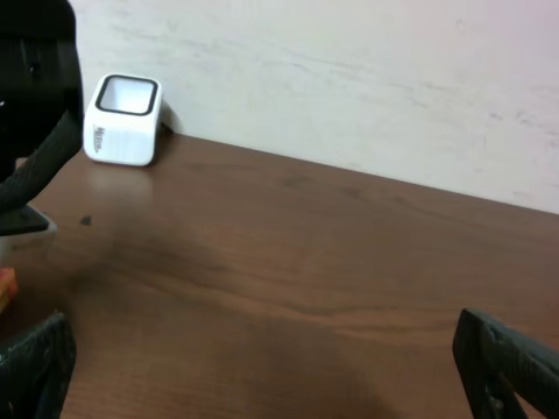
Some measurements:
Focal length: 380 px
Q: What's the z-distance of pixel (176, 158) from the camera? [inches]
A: 20.6 in
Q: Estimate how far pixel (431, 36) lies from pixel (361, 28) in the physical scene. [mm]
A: 93 mm
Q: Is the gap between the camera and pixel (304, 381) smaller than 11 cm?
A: no
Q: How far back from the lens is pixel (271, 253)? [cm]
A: 38.6 cm
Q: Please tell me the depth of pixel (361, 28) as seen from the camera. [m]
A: 0.506 m
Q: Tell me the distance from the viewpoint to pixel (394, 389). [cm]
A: 27.9 cm
